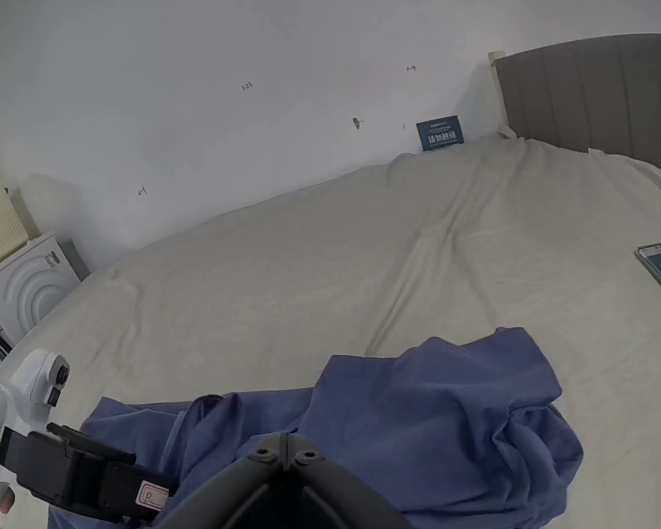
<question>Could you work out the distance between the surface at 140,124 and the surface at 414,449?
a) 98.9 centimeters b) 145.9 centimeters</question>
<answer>b</answer>
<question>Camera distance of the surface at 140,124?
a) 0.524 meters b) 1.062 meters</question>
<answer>b</answer>
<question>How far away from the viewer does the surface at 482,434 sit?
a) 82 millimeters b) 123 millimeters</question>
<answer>b</answer>
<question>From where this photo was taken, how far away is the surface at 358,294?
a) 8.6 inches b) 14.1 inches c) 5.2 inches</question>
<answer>b</answer>
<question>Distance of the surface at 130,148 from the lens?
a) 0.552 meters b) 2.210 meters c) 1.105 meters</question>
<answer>c</answer>
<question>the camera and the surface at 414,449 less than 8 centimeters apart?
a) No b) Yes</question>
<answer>a</answer>
